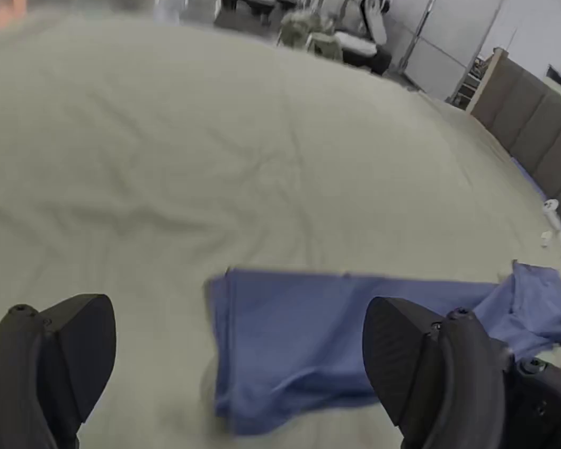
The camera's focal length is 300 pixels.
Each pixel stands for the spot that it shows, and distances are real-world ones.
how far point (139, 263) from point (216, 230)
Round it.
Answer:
Approximately 9 centimetres.
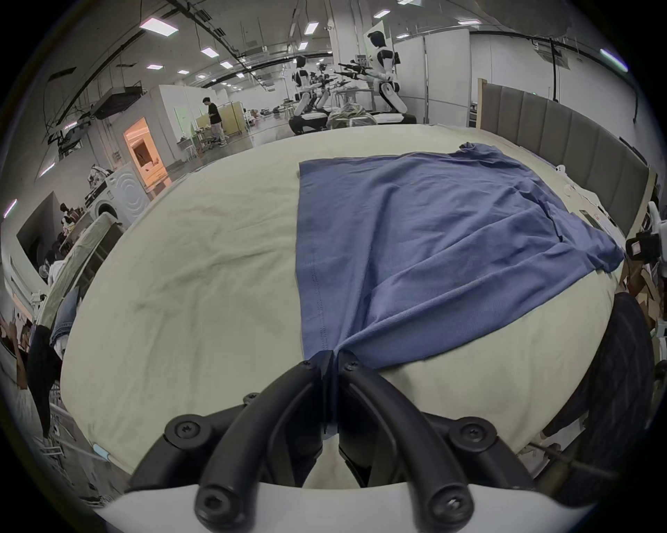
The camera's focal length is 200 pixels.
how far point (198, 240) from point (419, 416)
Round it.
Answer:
Approximately 40 centimetres.
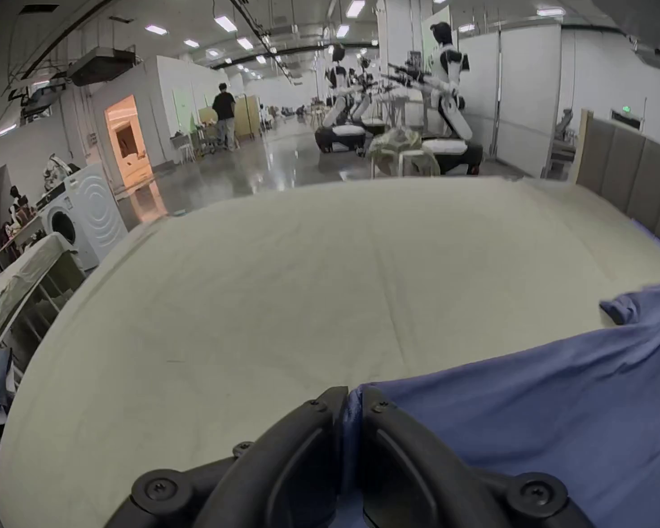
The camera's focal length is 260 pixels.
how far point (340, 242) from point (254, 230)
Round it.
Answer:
Approximately 25 centimetres.
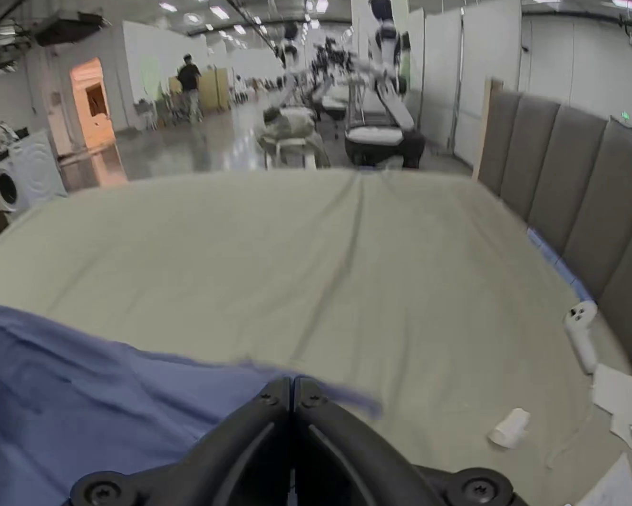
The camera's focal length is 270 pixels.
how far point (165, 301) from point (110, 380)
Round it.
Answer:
Approximately 15 centimetres.
